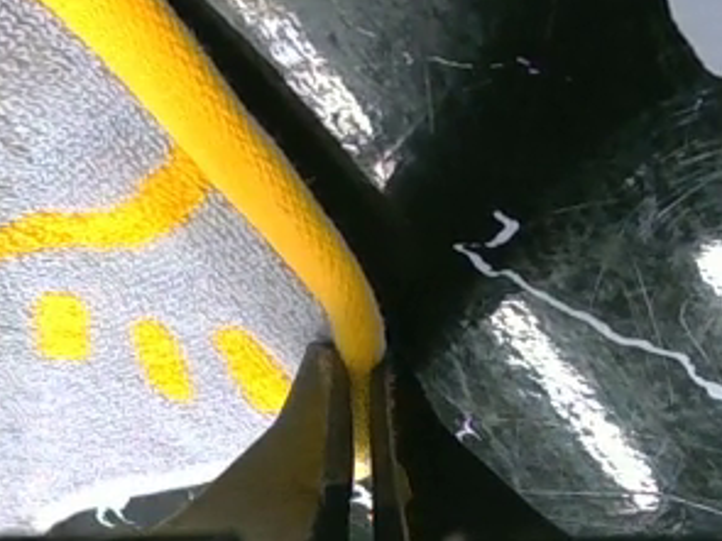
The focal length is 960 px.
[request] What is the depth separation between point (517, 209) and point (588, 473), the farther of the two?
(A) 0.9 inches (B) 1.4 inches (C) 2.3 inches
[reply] B
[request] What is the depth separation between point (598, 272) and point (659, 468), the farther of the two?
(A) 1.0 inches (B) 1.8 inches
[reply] A
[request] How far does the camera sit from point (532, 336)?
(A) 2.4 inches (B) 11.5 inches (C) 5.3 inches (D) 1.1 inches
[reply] C
